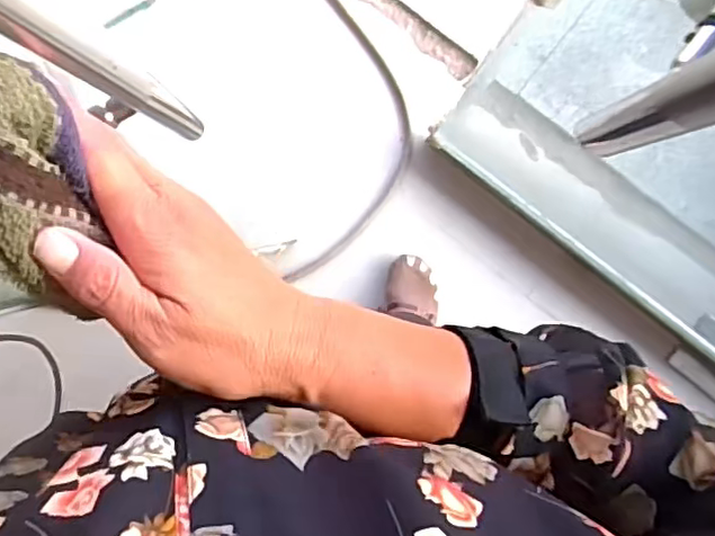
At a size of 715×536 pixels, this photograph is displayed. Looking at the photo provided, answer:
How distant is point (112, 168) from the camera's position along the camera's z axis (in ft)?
0.85

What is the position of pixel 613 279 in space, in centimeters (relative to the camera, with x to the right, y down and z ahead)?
(47.5, 2.1, 131.6)

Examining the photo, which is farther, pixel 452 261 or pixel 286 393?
pixel 452 261

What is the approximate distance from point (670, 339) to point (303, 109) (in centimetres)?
83.3

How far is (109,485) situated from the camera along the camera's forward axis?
0.775 feet

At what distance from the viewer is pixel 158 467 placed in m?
0.24

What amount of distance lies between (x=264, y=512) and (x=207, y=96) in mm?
1264

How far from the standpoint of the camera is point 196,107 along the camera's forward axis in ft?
4.57

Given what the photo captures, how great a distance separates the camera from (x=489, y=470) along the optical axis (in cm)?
27.0

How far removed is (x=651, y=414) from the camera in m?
0.32

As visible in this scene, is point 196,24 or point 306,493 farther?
point 196,24

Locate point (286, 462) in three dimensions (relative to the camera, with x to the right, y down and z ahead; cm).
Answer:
(-2.7, 7.3, 25.8)

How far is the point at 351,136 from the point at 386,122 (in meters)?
0.08

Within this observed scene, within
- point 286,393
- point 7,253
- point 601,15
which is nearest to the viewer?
point 7,253

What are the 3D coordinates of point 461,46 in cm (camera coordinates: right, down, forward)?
(20.2, -43.5, 133.9)

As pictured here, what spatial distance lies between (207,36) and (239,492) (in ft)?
4.21

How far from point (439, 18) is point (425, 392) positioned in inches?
46.11

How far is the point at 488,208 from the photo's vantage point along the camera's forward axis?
1363 mm

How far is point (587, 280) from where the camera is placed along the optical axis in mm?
1343

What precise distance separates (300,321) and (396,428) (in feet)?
0.21

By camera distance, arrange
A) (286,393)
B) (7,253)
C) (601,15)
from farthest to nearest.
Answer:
(601,15) → (286,393) → (7,253)

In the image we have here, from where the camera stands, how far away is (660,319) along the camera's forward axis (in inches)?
51.36

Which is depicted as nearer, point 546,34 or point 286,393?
point 286,393
